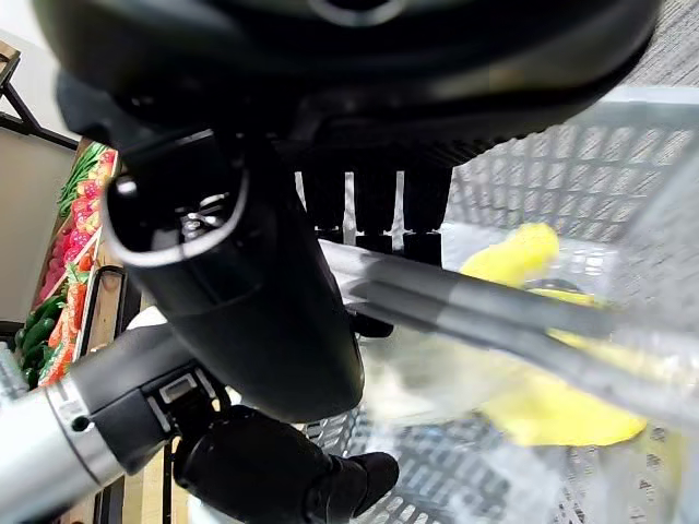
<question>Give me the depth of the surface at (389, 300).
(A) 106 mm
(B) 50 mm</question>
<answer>(A) 106 mm</answer>
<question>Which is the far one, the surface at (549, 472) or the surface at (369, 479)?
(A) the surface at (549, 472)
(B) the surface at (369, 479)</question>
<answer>(A) the surface at (549, 472)</answer>
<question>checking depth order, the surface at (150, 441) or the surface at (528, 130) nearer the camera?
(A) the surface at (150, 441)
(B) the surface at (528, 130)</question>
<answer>(B) the surface at (528, 130)</answer>
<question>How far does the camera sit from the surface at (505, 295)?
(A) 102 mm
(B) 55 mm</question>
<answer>(A) 102 mm</answer>
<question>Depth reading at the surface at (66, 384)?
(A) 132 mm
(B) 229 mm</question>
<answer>(A) 132 mm</answer>
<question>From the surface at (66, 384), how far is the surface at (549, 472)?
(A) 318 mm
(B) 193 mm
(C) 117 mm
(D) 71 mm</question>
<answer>(A) 318 mm</answer>
